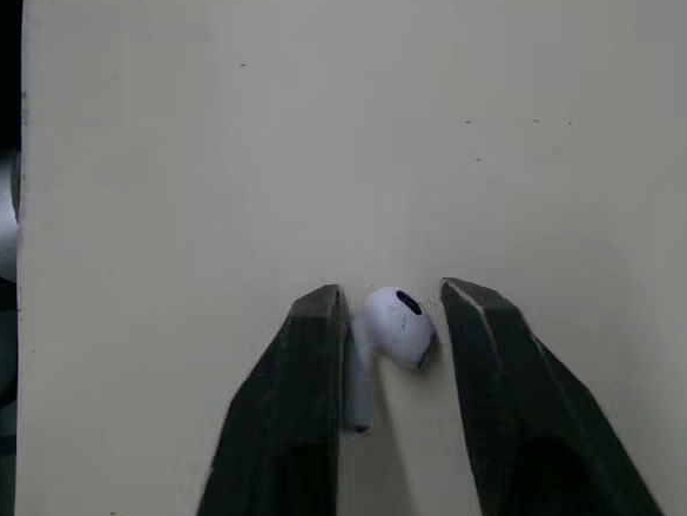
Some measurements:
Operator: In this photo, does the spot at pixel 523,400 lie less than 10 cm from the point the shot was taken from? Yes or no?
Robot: yes
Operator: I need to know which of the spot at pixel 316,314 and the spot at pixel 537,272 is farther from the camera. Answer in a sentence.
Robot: Of the two, the spot at pixel 316,314 and the spot at pixel 537,272, the farther is the spot at pixel 537,272.
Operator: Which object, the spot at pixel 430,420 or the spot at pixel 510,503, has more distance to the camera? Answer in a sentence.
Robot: For the spot at pixel 430,420 versus the spot at pixel 510,503, the deeper object is the spot at pixel 430,420.
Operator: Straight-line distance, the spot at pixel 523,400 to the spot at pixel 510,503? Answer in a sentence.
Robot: The estimated distance from the spot at pixel 510,503 to the spot at pixel 523,400 is 1.5 cm.
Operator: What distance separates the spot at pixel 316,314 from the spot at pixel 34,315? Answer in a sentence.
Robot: The distance separating the spot at pixel 316,314 and the spot at pixel 34,315 is roughly 7.8 cm.
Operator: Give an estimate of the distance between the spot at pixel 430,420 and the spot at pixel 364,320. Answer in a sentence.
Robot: As the crow flies, the spot at pixel 430,420 to the spot at pixel 364,320 is 2.5 cm.
